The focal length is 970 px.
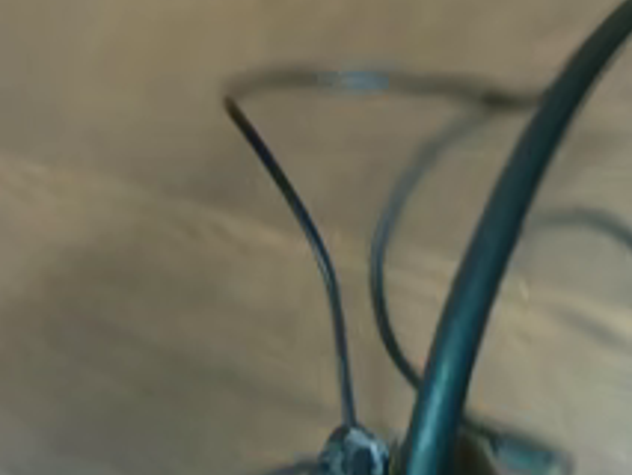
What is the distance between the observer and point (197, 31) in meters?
0.545

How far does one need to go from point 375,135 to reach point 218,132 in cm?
9.9

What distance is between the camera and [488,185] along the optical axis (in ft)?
1.357

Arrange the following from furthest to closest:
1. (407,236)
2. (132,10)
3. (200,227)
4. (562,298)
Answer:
(132,10)
(200,227)
(407,236)
(562,298)

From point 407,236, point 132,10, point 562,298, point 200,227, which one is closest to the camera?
point 562,298

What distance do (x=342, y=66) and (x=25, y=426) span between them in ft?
0.836

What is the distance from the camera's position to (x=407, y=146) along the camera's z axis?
443 millimetres

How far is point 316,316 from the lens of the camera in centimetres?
45.1

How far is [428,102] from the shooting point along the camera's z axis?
44.2cm

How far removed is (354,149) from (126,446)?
18.3 centimetres

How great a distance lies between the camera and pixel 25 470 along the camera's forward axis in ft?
1.757

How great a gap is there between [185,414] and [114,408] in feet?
0.158

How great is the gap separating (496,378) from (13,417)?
0.933 feet

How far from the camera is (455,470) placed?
0.274ft

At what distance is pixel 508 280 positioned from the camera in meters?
0.398

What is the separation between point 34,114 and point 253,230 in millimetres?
203

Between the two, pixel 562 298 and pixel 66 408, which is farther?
pixel 66 408

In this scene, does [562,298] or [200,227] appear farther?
[200,227]

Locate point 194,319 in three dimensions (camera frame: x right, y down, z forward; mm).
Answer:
(-58, 39, 493)

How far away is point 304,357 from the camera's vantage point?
1.472 ft

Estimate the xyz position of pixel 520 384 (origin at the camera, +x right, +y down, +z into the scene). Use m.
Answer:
(0.082, 0.058, 0.385)

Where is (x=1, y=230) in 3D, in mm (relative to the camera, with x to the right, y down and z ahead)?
(-184, -6, 599)
